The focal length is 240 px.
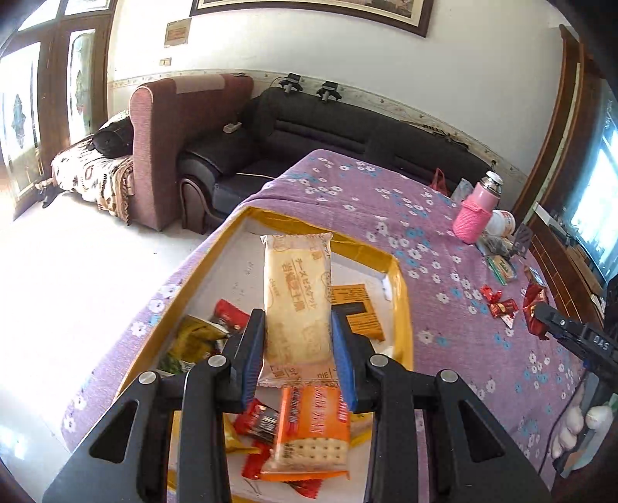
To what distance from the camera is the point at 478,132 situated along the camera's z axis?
120.5 centimetres

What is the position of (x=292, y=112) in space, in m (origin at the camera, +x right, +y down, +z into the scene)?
(-0.029, -0.911, 1.342)

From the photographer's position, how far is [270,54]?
1.318 meters

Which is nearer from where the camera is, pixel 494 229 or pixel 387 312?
pixel 387 312

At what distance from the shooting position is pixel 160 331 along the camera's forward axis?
0.564ft

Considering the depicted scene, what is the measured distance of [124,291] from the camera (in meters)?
0.986

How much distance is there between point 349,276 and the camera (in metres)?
0.319

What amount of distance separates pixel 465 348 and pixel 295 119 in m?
1.504

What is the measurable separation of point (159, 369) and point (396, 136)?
159.7 cm

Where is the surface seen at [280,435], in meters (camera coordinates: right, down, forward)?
(-0.011, 0.128, 0.133)

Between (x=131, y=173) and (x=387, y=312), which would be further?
(x=131, y=173)

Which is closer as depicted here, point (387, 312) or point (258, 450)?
point (258, 450)

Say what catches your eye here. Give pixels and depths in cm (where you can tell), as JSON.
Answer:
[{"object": "open yellow-rimmed box", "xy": [401, 310], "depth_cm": 25.4}, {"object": "orange cracker pack", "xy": [309, 430], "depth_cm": 14.0}, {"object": "red packet", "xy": [531, 304]}, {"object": "dark sofa", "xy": [347, 132], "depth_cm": 133.9}, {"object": "small orange carton", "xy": [357, 310], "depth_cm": 25.6}, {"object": "maroon armchair", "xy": [170, 147], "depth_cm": 105.6}]

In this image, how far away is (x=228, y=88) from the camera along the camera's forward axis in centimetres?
122.3

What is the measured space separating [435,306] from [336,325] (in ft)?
0.945

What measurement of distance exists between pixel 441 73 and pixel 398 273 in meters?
1.725

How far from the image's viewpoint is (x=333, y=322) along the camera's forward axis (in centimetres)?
11.1

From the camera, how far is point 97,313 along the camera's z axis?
2.767ft
